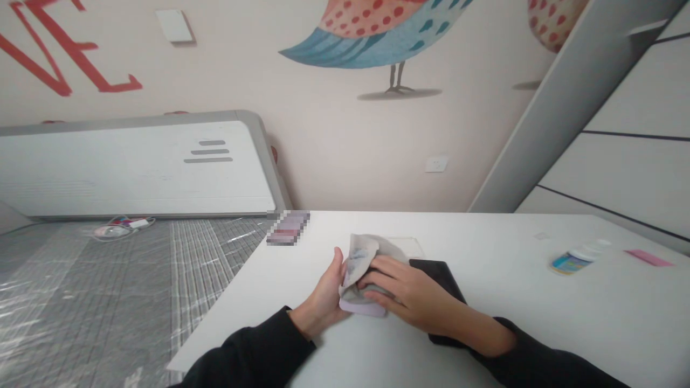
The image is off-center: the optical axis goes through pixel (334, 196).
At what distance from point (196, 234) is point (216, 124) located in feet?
2.052

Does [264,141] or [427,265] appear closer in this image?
[427,265]

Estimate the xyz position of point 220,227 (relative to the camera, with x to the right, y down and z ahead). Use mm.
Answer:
(-539, 196, 811)

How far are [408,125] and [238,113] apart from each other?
66.7cm

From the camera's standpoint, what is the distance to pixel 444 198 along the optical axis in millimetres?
911

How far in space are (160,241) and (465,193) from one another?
1468mm

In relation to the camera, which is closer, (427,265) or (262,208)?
(427,265)

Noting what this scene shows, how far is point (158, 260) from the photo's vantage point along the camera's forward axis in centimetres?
64.4

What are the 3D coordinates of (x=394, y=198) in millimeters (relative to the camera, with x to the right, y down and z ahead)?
(344, 14, 985)

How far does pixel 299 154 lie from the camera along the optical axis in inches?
35.39

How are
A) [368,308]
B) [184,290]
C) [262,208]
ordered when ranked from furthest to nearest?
[262,208]
[184,290]
[368,308]

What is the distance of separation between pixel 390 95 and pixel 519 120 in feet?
1.654

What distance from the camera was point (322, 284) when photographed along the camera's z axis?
0.247 metres

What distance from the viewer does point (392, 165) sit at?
2.885ft

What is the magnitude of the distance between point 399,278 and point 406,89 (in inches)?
31.30

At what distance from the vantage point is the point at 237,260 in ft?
1.994

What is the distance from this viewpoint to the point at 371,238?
0.314 meters

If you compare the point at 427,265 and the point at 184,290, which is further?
the point at 184,290

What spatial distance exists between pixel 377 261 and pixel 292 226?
0.296 m

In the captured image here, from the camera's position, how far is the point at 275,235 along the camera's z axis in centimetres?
46.2

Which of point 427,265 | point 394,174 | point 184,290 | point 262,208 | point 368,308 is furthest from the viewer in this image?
point 394,174

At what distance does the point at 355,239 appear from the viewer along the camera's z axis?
30.6 centimetres

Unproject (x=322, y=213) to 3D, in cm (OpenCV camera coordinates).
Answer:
(-3.8, 7.3, 55.4)
